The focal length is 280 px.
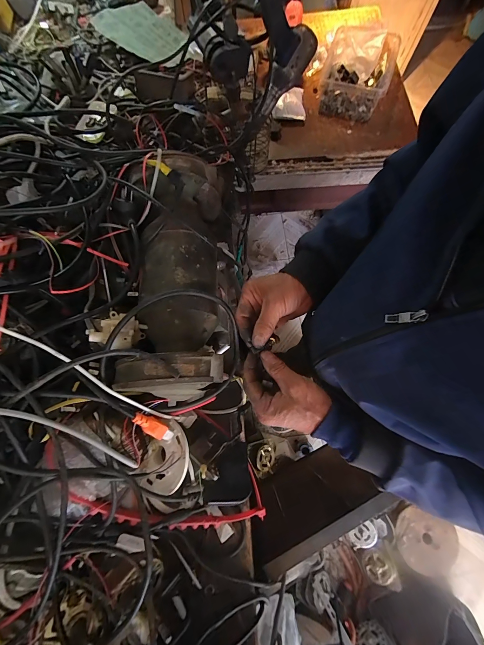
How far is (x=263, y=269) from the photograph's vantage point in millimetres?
1564

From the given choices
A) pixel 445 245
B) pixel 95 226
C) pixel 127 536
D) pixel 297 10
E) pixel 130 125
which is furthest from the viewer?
pixel 297 10

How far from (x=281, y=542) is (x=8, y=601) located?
1.526 feet

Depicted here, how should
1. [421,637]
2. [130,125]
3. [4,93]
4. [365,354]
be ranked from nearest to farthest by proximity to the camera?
[365,354] → [130,125] → [4,93] → [421,637]

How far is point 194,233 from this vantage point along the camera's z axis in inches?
17.08

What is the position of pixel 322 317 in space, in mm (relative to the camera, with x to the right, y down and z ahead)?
(97, -7, 340)

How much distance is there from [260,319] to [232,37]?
52.7 cm

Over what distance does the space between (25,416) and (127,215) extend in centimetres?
31.4

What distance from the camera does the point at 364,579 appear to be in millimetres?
1145

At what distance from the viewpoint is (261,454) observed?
121.4 centimetres

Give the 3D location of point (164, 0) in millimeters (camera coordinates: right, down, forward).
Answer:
(-292, -1210, 1056)

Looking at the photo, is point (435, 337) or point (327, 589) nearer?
point (435, 337)

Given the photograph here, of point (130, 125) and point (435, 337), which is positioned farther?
point (130, 125)

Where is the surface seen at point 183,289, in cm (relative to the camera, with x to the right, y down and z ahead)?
(-8.2, -4.7, 39.5)

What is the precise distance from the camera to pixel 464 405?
8.76 inches

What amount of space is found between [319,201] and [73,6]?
125.7cm

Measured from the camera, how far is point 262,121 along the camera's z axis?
24.70 inches

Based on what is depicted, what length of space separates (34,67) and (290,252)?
4.162ft

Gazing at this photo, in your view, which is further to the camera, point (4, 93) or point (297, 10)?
point (297, 10)

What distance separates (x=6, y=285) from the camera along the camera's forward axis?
12.77 inches

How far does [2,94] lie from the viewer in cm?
69.1

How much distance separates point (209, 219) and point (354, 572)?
4.809ft

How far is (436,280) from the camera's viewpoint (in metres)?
0.234
